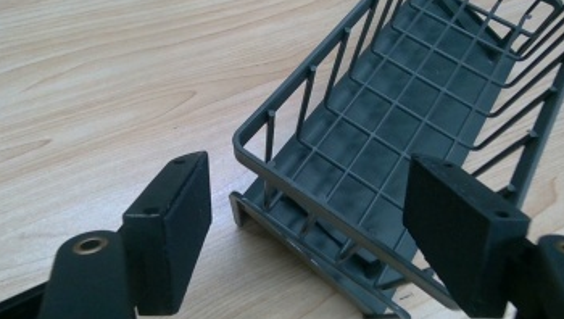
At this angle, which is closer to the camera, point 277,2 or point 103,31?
point 103,31

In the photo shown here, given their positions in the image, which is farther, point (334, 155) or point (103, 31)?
point (103, 31)

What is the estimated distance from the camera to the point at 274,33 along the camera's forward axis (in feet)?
0.916

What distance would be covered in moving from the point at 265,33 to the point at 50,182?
18.5 cm

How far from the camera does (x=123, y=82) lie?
0.805 feet

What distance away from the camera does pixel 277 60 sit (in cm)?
26.7

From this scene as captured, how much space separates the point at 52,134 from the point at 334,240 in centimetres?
19.0

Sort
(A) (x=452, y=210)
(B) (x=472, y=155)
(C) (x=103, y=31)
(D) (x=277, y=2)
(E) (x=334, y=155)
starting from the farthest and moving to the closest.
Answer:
(D) (x=277, y=2)
(C) (x=103, y=31)
(B) (x=472, y=155)
(E) (x=334, y=155)
(A) (x=452, y=210)

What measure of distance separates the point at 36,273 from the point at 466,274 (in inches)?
8.28

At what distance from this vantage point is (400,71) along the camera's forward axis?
25.2cm

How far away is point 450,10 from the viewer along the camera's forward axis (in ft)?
0.917

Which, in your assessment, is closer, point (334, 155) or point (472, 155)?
point (334, 155)

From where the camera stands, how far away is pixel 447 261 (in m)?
0.081

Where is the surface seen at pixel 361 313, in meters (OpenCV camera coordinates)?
(0.044, 0.085, 0.194)

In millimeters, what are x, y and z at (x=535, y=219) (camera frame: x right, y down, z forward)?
(164, 39, 228)

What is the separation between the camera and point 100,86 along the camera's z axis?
0.796 ft

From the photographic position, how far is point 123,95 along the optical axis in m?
0.241

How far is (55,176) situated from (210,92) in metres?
0.112

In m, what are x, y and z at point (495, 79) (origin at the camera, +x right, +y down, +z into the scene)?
(0.152, -0.057, 0.251)

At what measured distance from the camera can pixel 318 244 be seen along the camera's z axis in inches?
7.39

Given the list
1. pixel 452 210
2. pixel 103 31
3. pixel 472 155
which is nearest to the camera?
pixel 452 210

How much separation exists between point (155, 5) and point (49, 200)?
172 millimetres

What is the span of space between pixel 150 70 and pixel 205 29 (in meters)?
0.056
